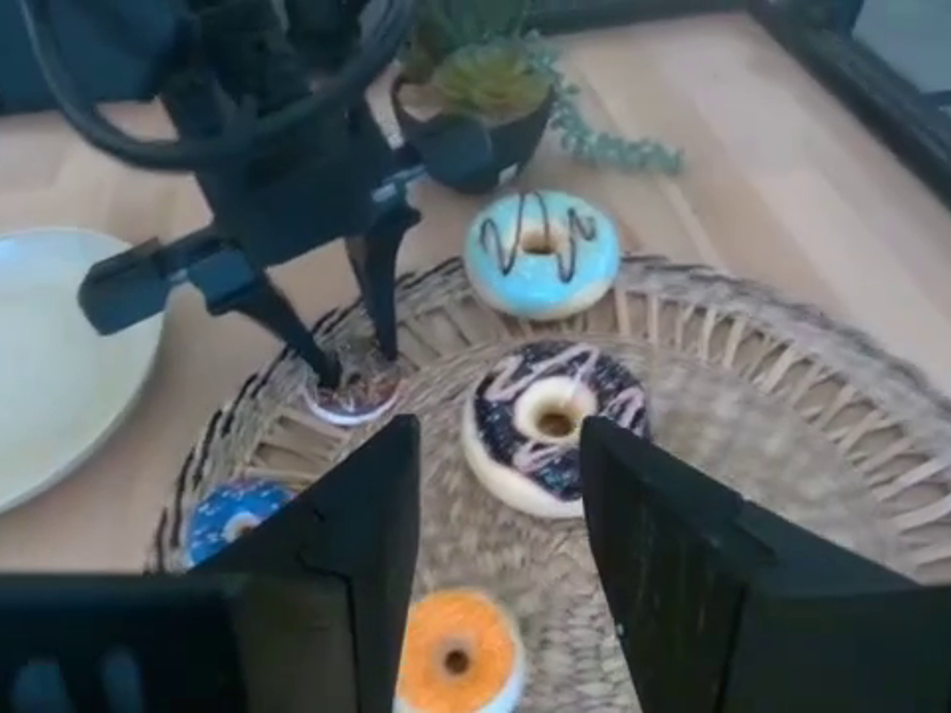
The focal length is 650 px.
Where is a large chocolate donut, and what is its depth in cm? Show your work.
Location: (555, 383)
Edges: (492, 492), (607, 356)
Size in pixels = sqrt((607 - 492)^2 + (492 - 356)^2) = 178 px
Physical size ≈ 7.8 cm
Distance from the camera = focal length * physical size / size in pixels = 650 * 7.8 / 178 = 28.5 cm
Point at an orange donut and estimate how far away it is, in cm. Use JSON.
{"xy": [464, 662], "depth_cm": 22.8}
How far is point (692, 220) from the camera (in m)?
0.379
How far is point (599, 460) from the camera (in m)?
0.094
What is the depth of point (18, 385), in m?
0.343
